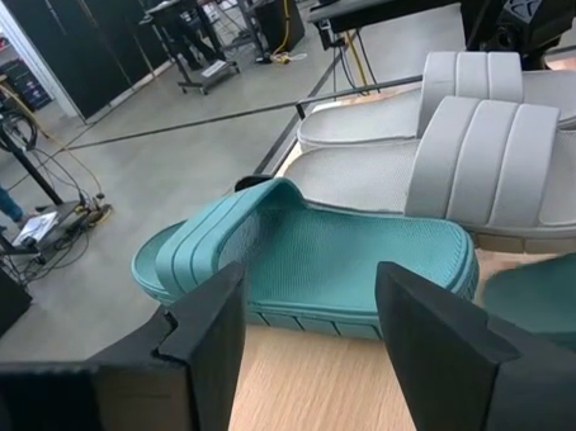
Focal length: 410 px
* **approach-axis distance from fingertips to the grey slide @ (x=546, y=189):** 136 millimeters.
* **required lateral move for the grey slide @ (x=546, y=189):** Right.
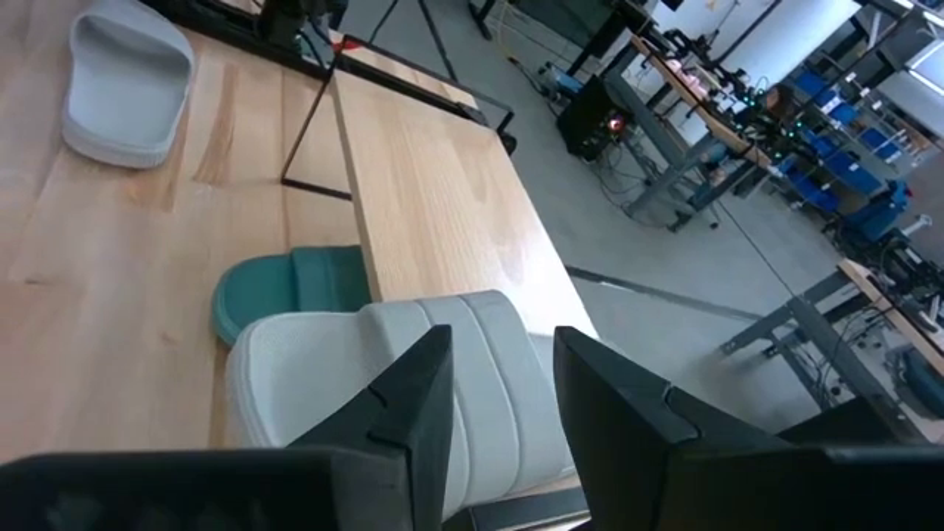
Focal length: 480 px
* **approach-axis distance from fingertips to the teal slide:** 273 millimeters.
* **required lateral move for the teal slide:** Left.
